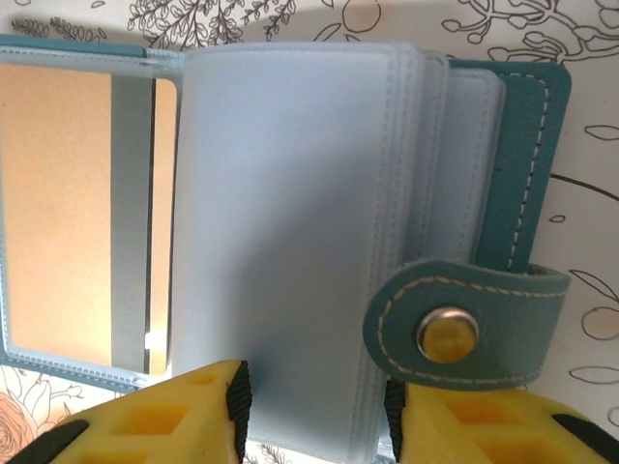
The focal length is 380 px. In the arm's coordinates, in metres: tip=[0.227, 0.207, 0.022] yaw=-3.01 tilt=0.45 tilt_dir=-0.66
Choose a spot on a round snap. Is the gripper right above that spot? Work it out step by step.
Round snap: at (448, 333)
Going straight down, the gripper lands at: (317, 375)
Gap right in the picture ≈ 0.030 m
Gap up in the picture ≈ 0.020 m
Picture right, in the arm's axes = (cos(yaw), sin(yaw)) = (cos(-3.01), sin(-3.01)) = (-0.991, -0.131)
Picture up, in the arm's axes = (-sin(yaw), cos(yaw)) = (0.131, -0.991)
Move = gap right × picture right + gap up × picture up = 0.030 × (-0.991, -0.131) + 0.020 × (0.131, -0.991) = (-0.027, -0.024) m
Target = tip + move = (0.227, 0.207) + (-0.027, -0.024) = (0.200, 0.183) m
Distance to move = √((-0.027)² + (-0.024)²) = 0.036 m
Lined up (within 0.02 m)? 0.036 ≥ 0.02, so no
